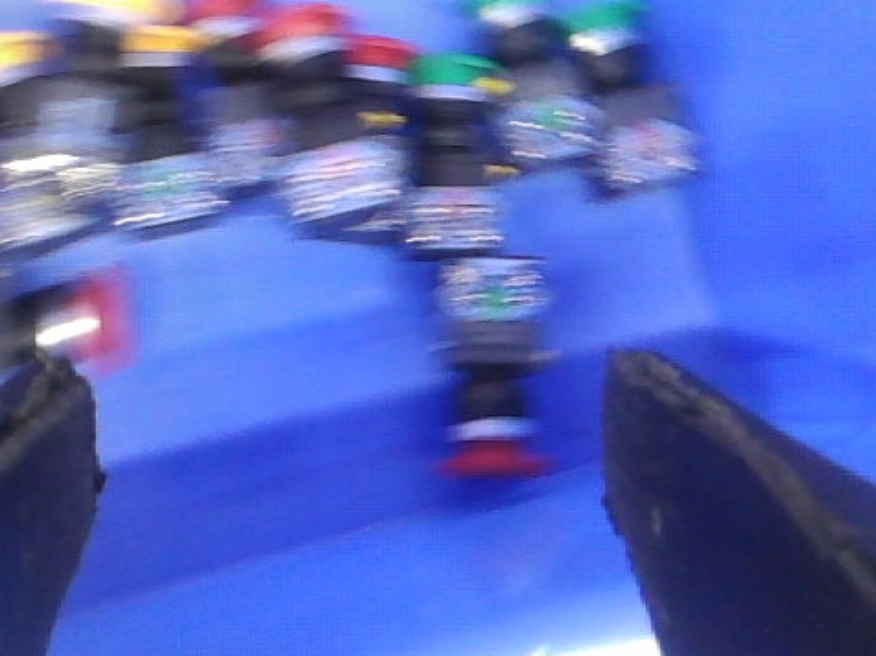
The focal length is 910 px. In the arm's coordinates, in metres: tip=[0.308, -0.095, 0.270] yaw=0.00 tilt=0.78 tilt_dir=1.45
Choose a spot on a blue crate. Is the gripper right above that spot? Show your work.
Blue crate: at (784, 83)
Spot straight below the gripper: (240, 559)
Offset right in the image ≈ 0.168 m
Offset up in the image ≈ 0.153 m
Image right, in the arm's axes = (cos(yaw), sin(yaw)) = (cos(0.00), sin(0.00)) = (1.000, 0.000)
Image up, in the arm's axes = (-sin(yaw), cos(yaw)) = (0.000, 1.000)
Move = offset right * image right + offset up * image up = 0.168 * (1.000, 0.000) + 0.153 * (0.000, 1.000) = (0.168, 0.153) m
Goal = tip + move = (0.308, -0.095) + (0.168, 0.153) = (0.476, 0.058) m
Length of the move = sqrt(0.168^2 + 0.153^2) = 0.227 m
Lined up (within 0.02 m)? 0.227 >= 0.02, so no
